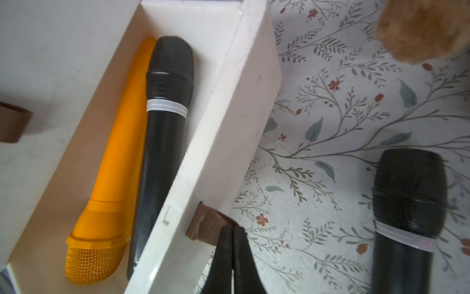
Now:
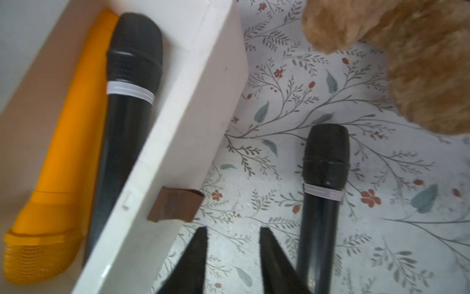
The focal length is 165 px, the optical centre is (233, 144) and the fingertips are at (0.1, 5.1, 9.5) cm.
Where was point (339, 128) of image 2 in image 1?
[430, 156]
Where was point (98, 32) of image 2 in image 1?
[141, 57]
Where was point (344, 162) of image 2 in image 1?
[439, 201]
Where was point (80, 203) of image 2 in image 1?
[125, 212]
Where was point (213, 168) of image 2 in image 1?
[258, 189]
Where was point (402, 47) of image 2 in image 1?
out of view
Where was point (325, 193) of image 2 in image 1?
[410, 239]
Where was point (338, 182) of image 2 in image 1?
[431, 227]
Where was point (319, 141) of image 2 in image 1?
[399, 171]
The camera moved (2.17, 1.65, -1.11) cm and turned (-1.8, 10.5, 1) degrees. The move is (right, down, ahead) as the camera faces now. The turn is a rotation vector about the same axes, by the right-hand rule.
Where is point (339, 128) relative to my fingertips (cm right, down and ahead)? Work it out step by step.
Match in image 1: (430, 156)
Lens distortion: small
Corrected for the turn = (430, 156) rotated by (1.8, -10.5, -1) degrees = (369, 147)
Shift in x = 369 - 339 = 30 px
Pixels from centre = 369 - 233 = 136 px
Depth = (focal length * move right - pixels from centre * move ahead) / shift = (165 * 2.17 - 136 * (-1.11)) / 30 = (358.05 - (-150.96)) / 30 = 509.01 / 30 = 17.0 cm
Right of the camera: about 11.0 cm
Down from the camera: about -1.5 cm
Offset = (right, down, depth) - fingertips = (11.0, -1.5, 17.0) - (0.1, 5.1, 9.5) = (10.9, -6.6, 7.5) cm
Between the fingers? no
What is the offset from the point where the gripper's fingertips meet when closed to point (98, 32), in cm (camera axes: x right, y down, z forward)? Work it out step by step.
Match in image 1: (141, 57)
Lens distortion: small, but non-square pixels can throw off triangulation
Depth: about 15.5 cm
Right of the camera: about -12.8 cm
Down from the camera: about -9.8 cm
Offset = (right, down, depth) - fingertips = (-12.8, -9.8, 15.5) - (0.1, 5.1, 9.5) = (-12.9, -14.9, 6.0) cm
Between the fingers? no
